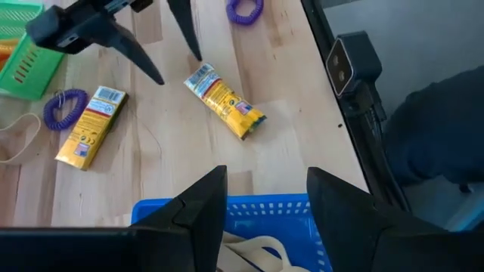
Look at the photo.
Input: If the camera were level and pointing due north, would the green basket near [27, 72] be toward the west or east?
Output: West.
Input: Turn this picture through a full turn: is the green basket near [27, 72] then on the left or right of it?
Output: Left.
